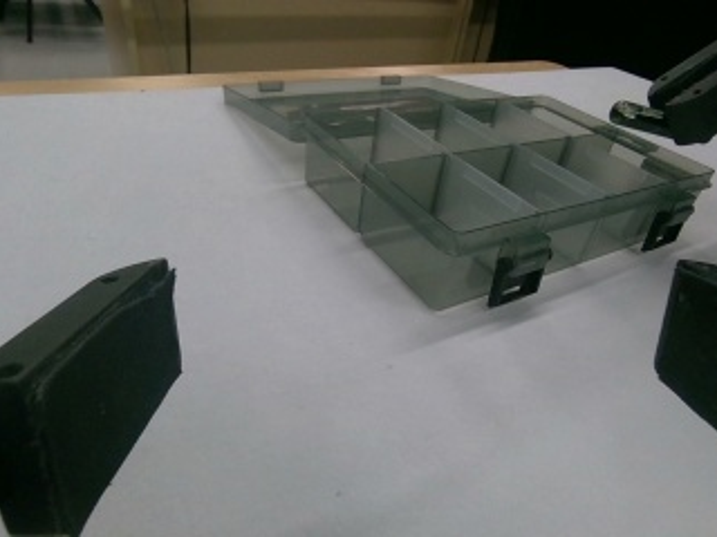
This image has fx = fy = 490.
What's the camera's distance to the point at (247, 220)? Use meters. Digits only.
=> 0.251
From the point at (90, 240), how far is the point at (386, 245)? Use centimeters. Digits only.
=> 13.5
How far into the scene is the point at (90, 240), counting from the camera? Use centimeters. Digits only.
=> 22.2
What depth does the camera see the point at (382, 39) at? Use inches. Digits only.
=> 68.4
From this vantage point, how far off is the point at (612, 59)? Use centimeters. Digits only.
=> 119.8
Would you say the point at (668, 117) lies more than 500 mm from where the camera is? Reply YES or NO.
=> NO.
